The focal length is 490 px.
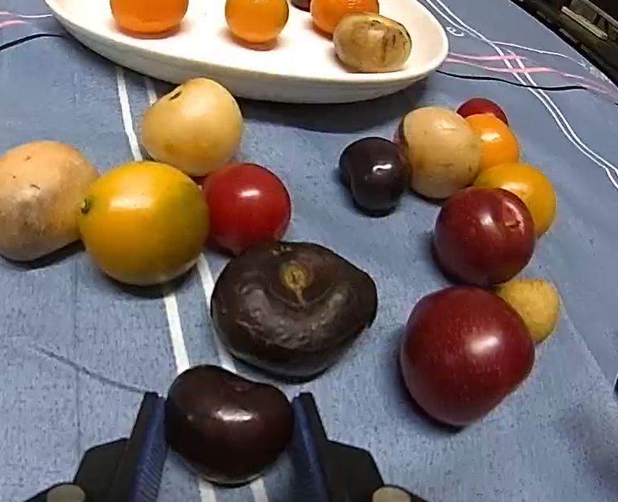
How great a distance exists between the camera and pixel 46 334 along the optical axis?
0.129 m

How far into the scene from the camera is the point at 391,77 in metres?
0.223

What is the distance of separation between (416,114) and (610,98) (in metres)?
0.344

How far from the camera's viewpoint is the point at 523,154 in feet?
0.917

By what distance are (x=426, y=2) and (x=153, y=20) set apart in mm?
294

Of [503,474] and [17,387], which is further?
[503,474]

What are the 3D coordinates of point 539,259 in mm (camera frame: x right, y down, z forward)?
(109, 2, 214)

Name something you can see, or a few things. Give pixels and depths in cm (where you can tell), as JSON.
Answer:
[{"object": "large red plum", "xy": [467, 355], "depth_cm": 12.8}, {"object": "dark flattened fruit", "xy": [292, 310], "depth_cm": 13.4}, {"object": "small red fruit", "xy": [246, 207], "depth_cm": 15.5}, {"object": "tan round fruit", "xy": [32, 199], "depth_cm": 13.0}, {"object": "white oval dish", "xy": [98, 14]}, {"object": "small dark purple plum", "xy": [228, 434], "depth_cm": 10.4}]

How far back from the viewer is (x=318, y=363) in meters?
0.136

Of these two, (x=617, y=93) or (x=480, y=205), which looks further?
(x=617, y=93)

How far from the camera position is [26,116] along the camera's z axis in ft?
0.623

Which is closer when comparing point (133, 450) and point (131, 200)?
point (133, 450)

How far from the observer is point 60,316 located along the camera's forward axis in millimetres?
134

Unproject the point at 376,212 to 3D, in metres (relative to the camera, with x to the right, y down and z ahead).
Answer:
(0.029, -0.016, 0.206)

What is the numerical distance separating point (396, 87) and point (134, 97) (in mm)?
128

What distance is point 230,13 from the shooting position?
0.829 ft

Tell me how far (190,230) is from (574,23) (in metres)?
1.297

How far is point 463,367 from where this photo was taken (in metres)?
0.127
